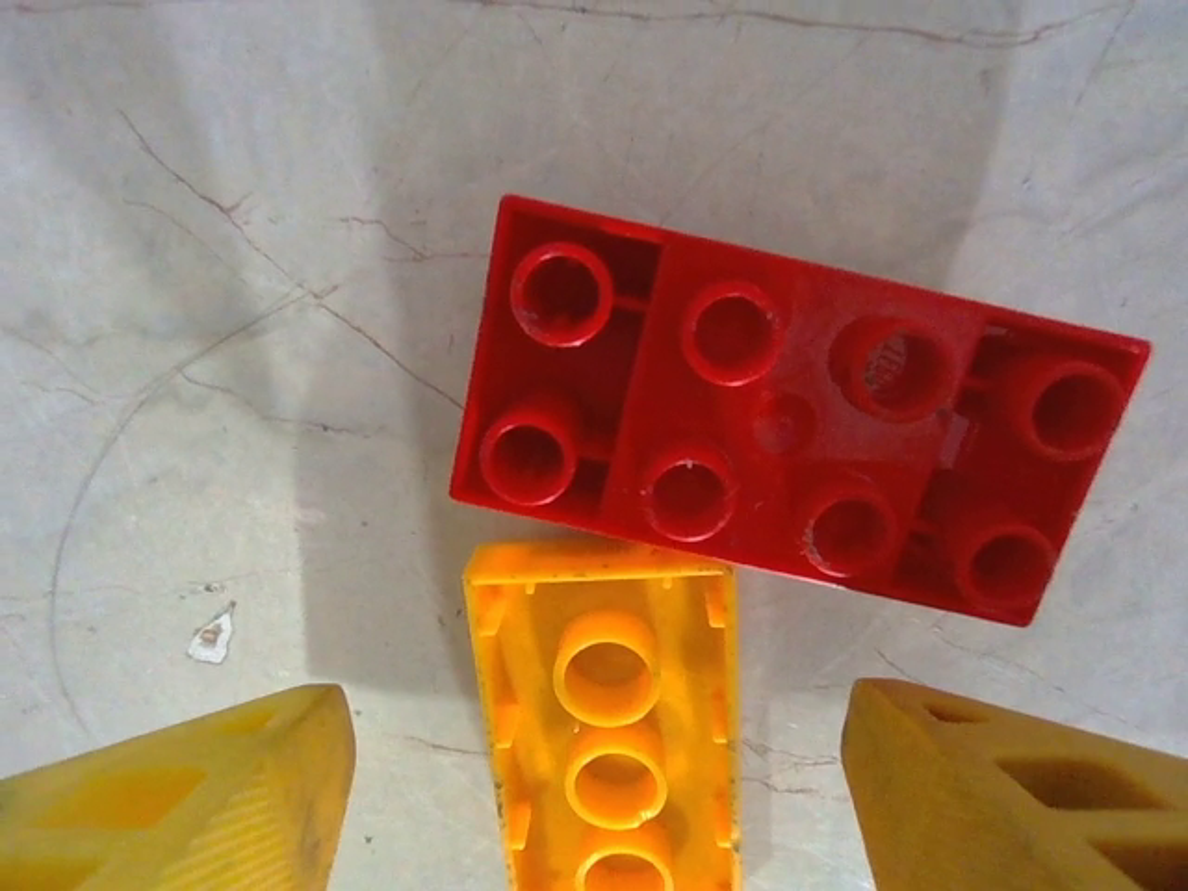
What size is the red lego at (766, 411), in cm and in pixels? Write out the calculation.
Real span ~ 6.2 cm
Edge pixels: (478, 346), (1090, 485)
Apparent span = sqrt((1090 - 478)**2 + (485 - 346)**2) = 628 px
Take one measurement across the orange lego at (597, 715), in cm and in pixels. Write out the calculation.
Real span ~ 3.1 cm
Edge pixels: (487, 717), (736, 714)
Apparent span = sqrt((736 - 487)**2 + (717 - 714)**2) = 249 px
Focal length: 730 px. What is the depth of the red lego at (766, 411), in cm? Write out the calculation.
Depth = focal length * real span / apparent span = 730 * 6.2 / 628 = 7.2 cm
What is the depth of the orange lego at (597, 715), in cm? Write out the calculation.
Depth = focal length * real span / apparent span = 730 * 3.1 / 249 = 9.1 cm
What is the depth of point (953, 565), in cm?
7.2
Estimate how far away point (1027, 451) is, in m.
0.07
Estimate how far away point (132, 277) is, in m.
0.09
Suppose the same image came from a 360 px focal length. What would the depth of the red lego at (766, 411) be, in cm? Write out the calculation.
Depth = focal length * real span / apparent span = 360 * 6.2 / 628 = 3.6 cm
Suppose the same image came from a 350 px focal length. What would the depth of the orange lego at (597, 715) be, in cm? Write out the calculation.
Depth = focal length * real span / apparent span = 350 * 3.1 / 249 = 4.4 cm
